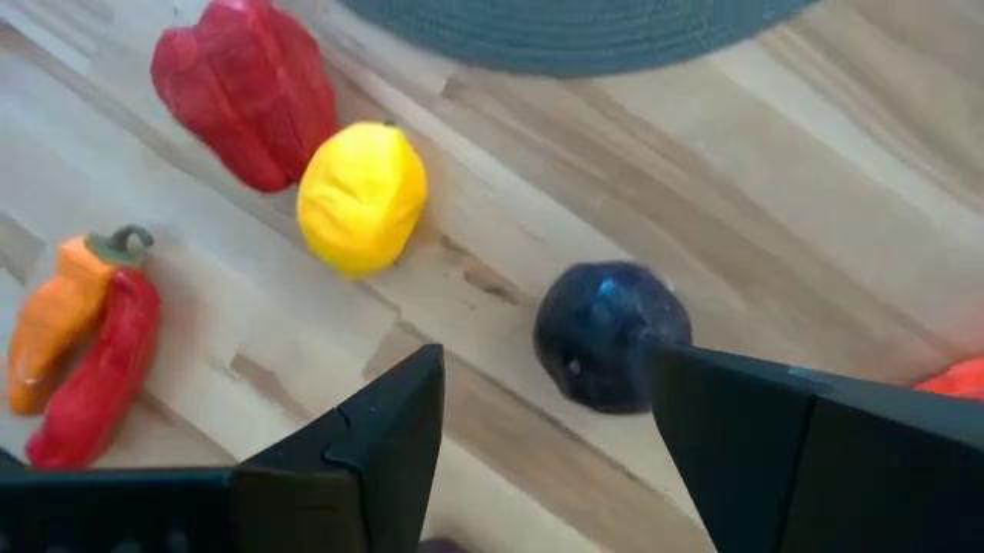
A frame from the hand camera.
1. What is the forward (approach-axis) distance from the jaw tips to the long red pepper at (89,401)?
0.118 metres
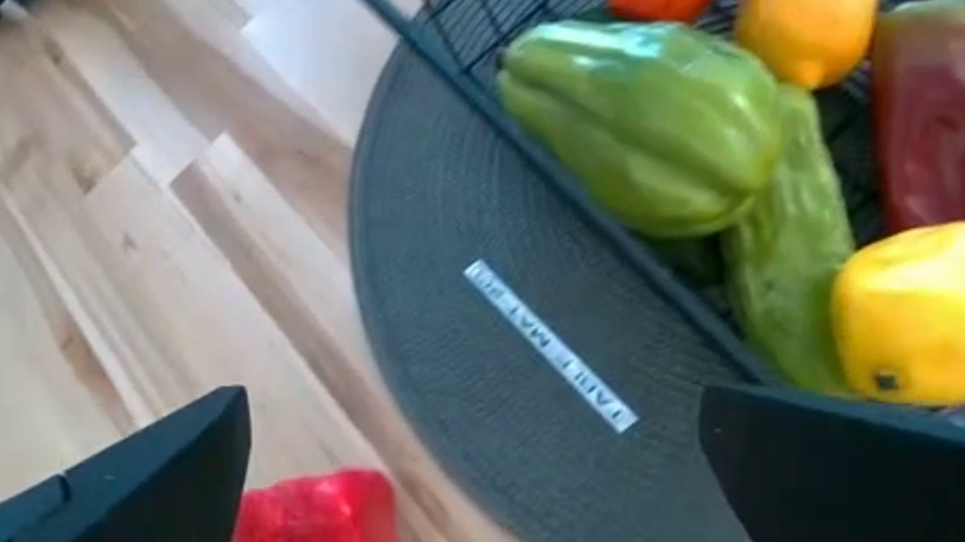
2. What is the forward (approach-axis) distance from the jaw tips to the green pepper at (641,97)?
0.133 metres
